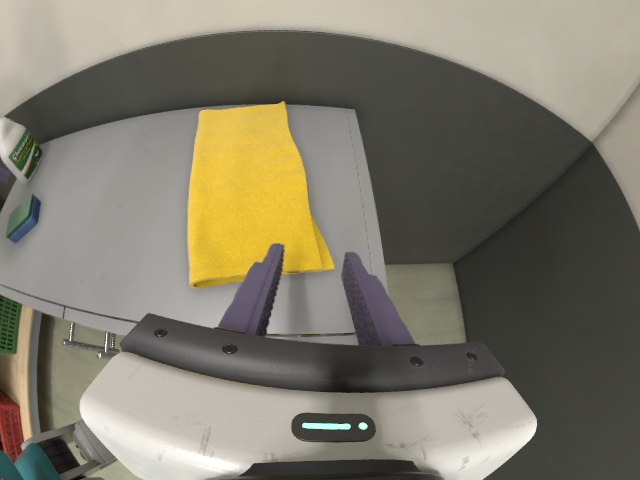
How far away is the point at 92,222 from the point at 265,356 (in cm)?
40.0

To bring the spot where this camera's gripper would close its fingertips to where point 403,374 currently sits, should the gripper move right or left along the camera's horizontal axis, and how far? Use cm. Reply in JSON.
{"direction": "right", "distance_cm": 3.0}

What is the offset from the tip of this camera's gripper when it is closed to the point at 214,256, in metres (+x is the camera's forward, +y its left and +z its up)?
(0.055, 0.114, -0.001)

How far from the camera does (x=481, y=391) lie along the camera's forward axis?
2.11 inches

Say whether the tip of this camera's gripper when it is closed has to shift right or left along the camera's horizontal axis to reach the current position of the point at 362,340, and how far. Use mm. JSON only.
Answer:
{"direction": "right", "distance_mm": 27}

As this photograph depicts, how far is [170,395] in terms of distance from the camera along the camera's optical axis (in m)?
0.043

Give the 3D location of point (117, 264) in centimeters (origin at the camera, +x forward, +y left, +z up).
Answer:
(25.1, 26.8, -3.2)

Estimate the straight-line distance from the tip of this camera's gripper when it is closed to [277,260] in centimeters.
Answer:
4.7

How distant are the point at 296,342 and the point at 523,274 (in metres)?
1.081

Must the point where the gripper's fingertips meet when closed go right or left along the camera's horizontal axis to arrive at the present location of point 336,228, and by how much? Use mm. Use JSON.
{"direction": "right", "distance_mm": 26}

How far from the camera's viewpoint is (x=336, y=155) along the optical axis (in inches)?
14.56

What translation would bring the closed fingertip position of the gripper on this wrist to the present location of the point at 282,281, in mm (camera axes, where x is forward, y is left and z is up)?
(65, 36, -29)

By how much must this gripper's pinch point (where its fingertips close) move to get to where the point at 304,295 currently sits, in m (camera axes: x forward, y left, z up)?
(0.061, 0.012, -0.043)

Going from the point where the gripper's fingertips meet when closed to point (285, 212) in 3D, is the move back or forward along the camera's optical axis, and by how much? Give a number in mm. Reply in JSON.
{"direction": "forward", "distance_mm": 95}

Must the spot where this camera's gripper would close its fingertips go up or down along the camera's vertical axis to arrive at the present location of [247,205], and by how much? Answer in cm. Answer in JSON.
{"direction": "up", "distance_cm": 6.1}

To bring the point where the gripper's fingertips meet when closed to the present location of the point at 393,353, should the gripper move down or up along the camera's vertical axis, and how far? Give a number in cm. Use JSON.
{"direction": "down", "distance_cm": 1.9}

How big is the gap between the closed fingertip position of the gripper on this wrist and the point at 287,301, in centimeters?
8.0

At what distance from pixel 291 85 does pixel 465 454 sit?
1.608ft

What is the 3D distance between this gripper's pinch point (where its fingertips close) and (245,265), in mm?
96

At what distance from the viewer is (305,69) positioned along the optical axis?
35.9 cm
